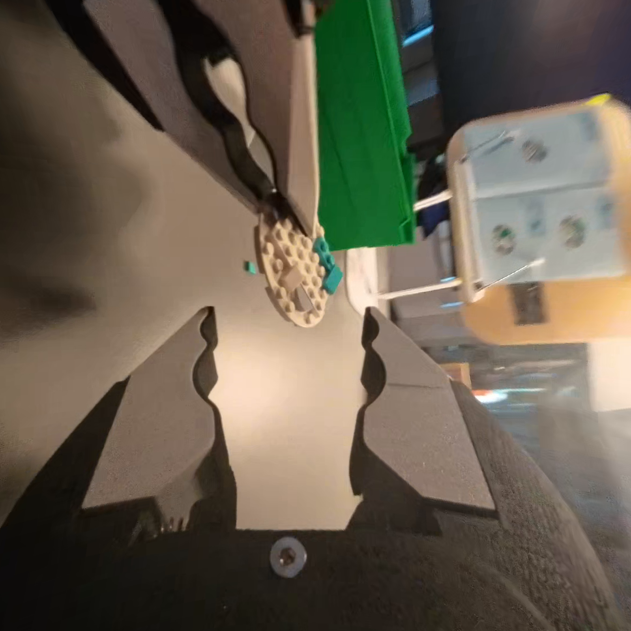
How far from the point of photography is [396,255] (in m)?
4.26

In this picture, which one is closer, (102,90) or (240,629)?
(240,629)

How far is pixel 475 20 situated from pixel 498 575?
1499 mm

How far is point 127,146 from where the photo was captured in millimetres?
154

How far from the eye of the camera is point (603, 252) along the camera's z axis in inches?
18.15

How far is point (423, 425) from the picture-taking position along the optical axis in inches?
3.08

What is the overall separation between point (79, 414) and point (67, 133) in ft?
0.38

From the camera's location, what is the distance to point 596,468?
4450 mm

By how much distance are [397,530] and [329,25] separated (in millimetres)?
300

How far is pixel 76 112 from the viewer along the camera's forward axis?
13.3 cm

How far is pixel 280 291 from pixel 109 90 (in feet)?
0.42

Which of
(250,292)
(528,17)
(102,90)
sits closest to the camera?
(102,90)

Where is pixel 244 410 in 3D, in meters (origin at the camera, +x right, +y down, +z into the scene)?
(-0.051, 0.066, 0.211)

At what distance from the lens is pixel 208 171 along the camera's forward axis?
0.439 feet

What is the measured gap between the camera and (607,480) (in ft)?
13.82

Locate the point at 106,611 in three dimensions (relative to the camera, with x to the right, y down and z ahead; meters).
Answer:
(-0.029, 0.042, 0.039)

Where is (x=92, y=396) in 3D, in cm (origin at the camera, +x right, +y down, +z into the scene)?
(-9.1, 3.3, 12.0)

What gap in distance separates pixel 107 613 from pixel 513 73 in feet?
5.33

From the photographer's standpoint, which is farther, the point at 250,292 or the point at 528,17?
the point at 528,17

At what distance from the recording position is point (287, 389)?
0.27 metres

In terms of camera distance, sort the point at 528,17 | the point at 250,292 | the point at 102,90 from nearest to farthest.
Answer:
1. the point at 102,90
2. the point at 250,292
3. the point at 528,17

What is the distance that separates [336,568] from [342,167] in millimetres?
317
